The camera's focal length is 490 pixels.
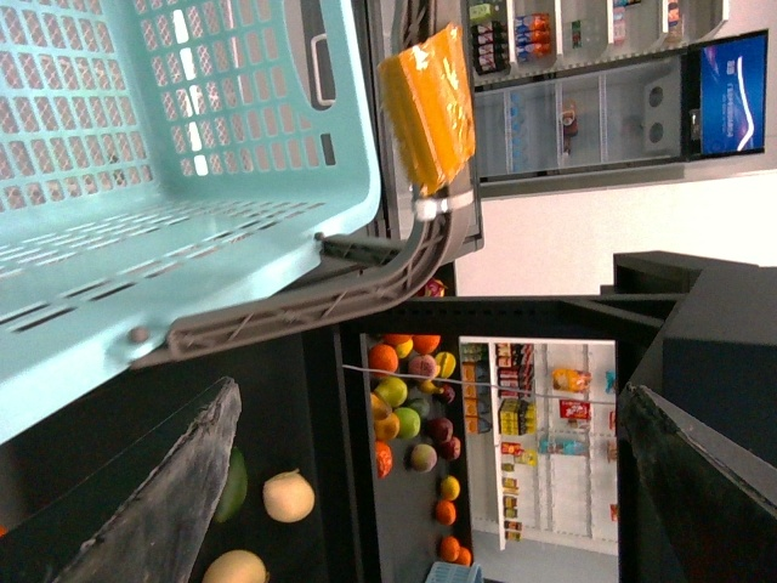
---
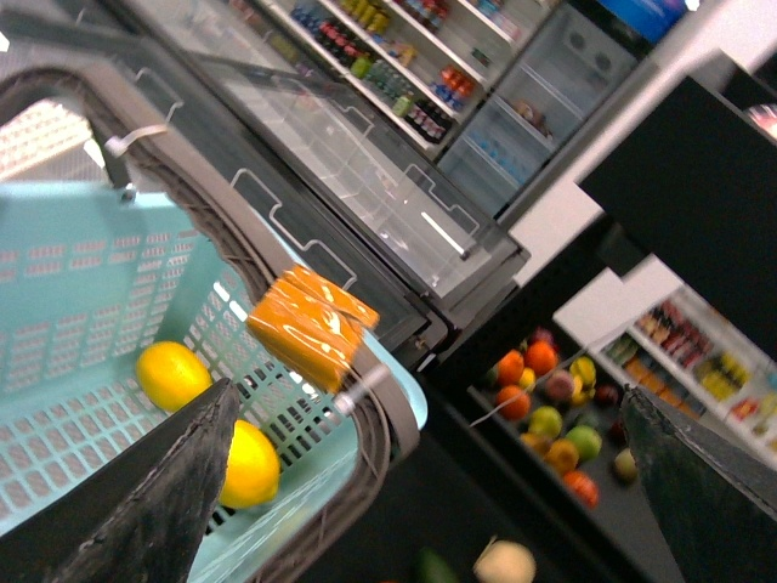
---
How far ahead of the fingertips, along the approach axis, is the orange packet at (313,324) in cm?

roughly 9.4 centimetres

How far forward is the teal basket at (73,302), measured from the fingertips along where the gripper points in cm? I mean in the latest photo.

roughly 25.2 centimetres

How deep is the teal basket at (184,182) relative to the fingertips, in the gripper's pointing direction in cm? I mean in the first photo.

roughly 32.2 centimetres

